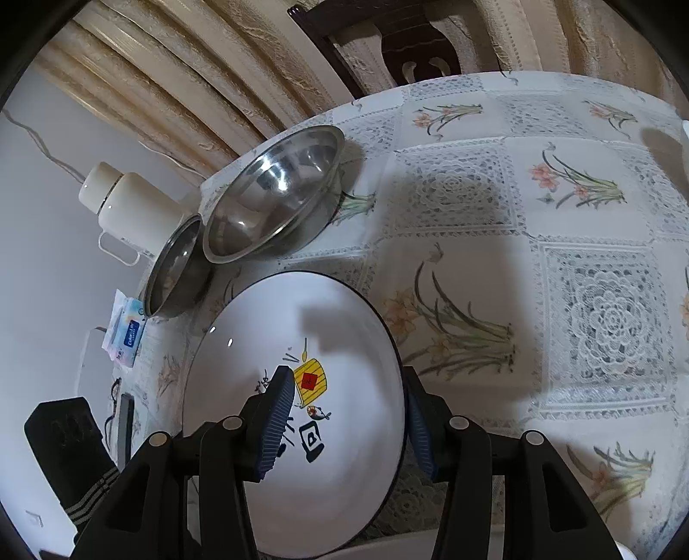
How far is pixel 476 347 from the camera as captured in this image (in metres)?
0.125

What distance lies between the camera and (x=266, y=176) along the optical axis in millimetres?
252

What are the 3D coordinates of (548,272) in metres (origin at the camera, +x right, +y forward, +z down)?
(0.114, 0.117, -0.017)

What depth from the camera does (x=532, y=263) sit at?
124 millimetres

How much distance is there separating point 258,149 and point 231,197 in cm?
19.2

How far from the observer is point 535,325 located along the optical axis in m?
0.112

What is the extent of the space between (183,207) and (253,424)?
1.644ft

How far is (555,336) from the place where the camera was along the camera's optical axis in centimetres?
10.4

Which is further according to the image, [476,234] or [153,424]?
[153,424]

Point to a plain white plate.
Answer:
(410, 550)

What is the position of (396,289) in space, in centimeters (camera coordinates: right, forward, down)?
(3.1, 16.2, -0.8)

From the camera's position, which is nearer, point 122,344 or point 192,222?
point 192,222

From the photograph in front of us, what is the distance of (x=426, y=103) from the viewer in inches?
9.11

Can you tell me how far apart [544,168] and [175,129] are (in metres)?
0.963

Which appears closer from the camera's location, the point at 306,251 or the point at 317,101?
the point at 306,251

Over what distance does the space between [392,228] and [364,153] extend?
11.8 centimetres

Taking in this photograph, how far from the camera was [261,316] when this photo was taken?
6.90 inches

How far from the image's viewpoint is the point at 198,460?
0.201 ft

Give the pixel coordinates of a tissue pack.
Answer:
(128, 336)
